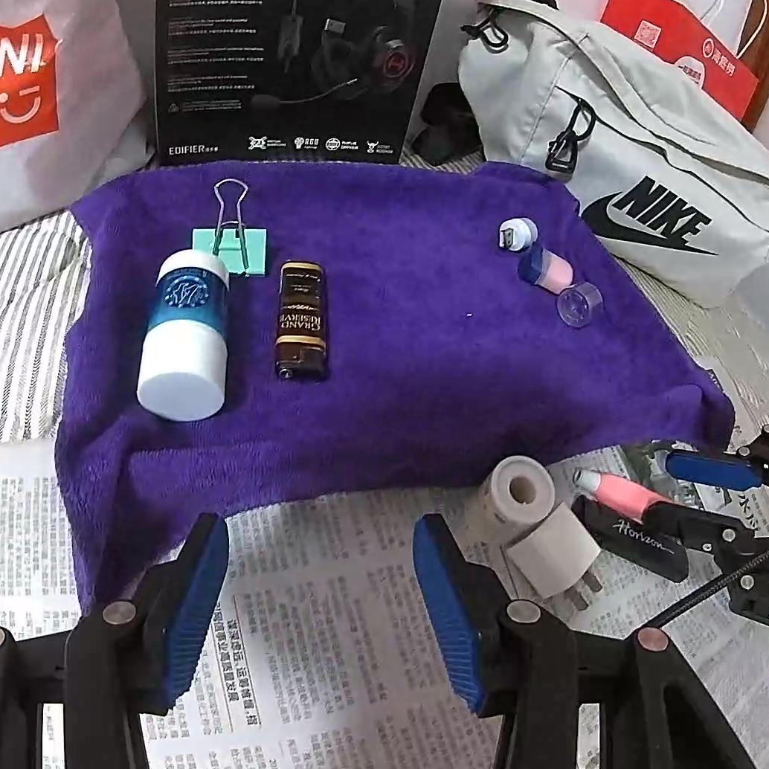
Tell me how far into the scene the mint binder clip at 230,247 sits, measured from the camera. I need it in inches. approx. 9.4 inches
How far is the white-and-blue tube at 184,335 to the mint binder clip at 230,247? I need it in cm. approx. 8.9 centimetres
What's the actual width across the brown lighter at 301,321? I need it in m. approx. 0.024 metres
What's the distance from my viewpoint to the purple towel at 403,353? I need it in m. approx. 0.229 metres
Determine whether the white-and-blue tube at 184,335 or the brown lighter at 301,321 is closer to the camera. the white-and-blue tube
